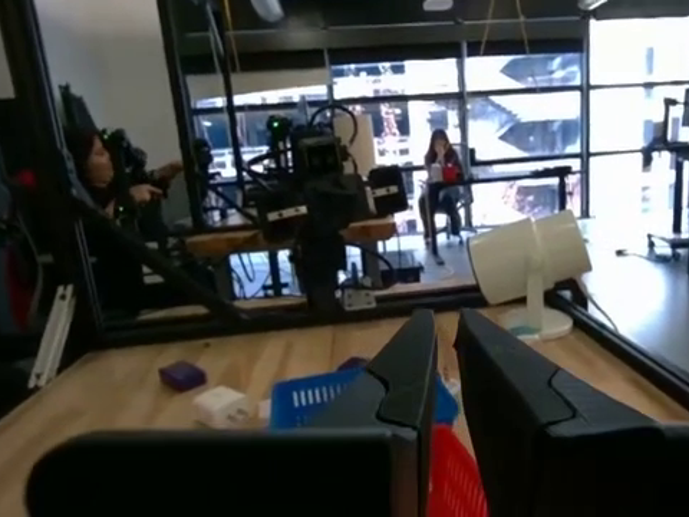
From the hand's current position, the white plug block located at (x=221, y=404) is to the left.
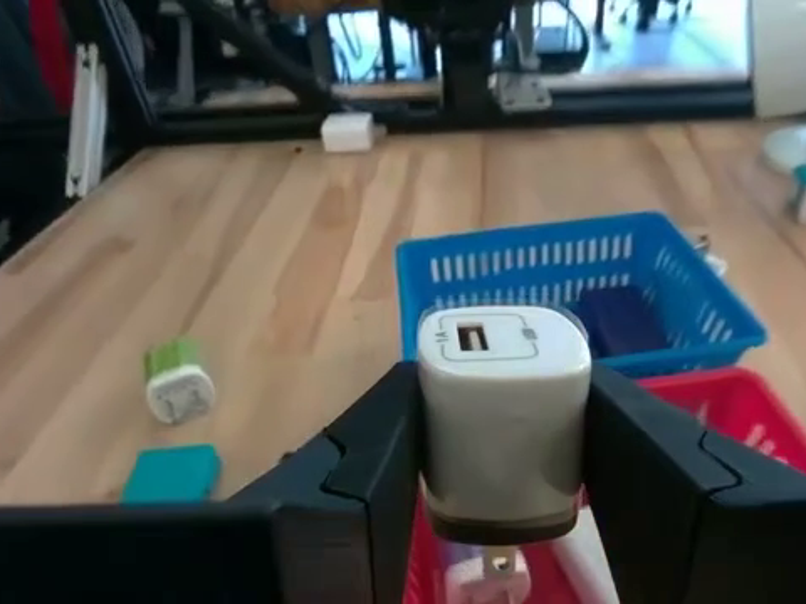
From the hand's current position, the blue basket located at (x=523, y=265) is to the right.
